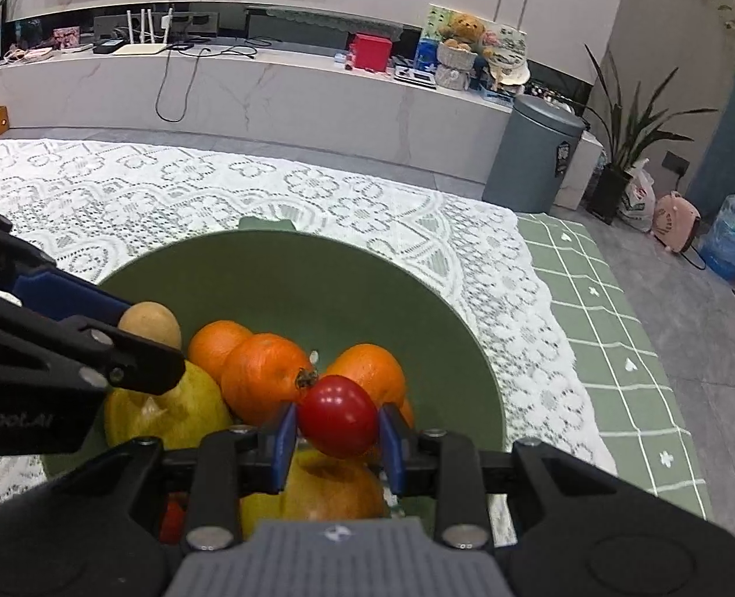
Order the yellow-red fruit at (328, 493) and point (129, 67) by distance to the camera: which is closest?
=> The yellow-red fruit at (328, 493)
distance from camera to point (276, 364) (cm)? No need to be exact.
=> About 19 cm
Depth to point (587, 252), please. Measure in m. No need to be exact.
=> About 0.48 m
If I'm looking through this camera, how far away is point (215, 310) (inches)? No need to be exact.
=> About 9 in
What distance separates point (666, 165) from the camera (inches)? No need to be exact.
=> About 67 in
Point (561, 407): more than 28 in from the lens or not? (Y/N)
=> N
